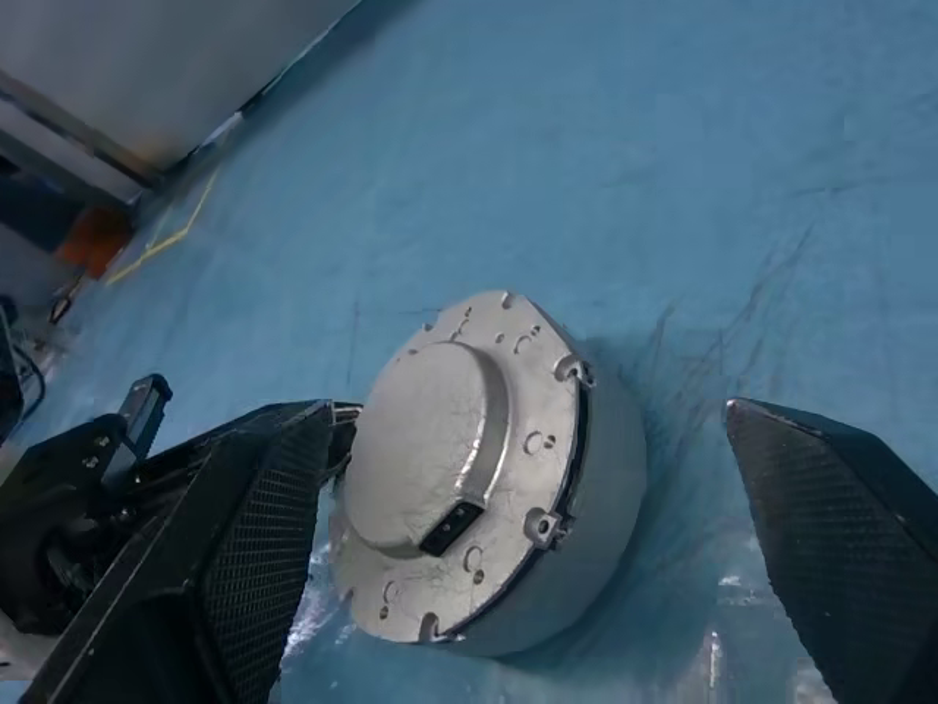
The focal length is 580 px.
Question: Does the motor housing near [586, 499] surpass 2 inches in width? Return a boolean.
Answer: true

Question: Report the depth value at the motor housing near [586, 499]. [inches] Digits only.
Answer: 5.5

